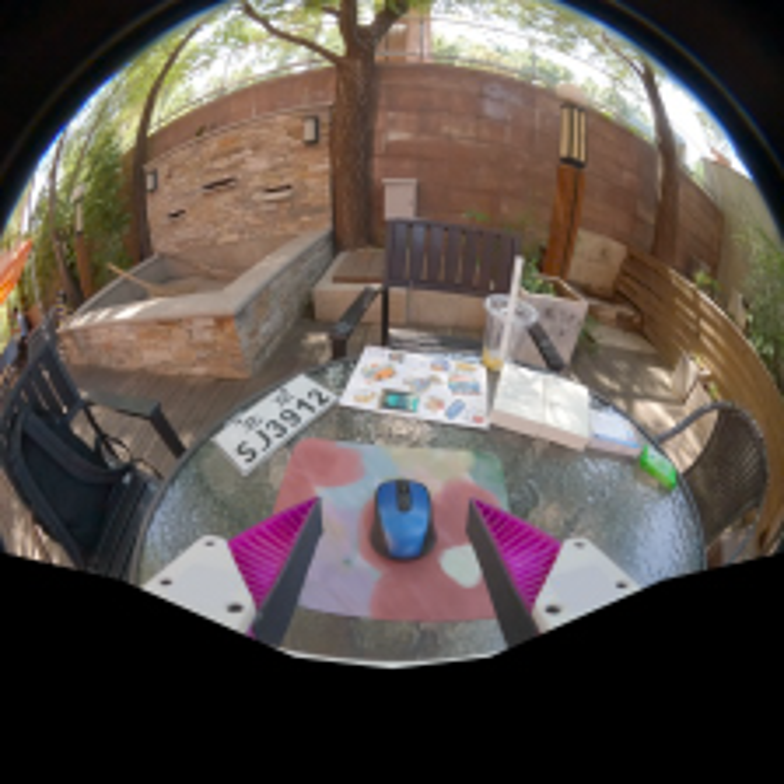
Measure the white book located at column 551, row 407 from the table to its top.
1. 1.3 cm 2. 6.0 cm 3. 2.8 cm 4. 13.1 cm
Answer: 3.
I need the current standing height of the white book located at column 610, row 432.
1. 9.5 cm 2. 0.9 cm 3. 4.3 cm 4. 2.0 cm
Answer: 4.
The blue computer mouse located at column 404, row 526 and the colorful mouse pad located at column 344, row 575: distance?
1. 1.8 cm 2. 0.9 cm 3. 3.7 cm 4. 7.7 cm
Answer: 4.
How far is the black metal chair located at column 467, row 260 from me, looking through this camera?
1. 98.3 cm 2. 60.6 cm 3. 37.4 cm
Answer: 1.
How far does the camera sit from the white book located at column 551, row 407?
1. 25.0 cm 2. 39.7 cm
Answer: 2.
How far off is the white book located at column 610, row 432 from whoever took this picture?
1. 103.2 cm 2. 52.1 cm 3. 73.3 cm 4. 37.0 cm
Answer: 4.
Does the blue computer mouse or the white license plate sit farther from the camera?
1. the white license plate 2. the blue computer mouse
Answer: 1.
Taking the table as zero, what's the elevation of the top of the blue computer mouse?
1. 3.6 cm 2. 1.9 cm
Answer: 1.
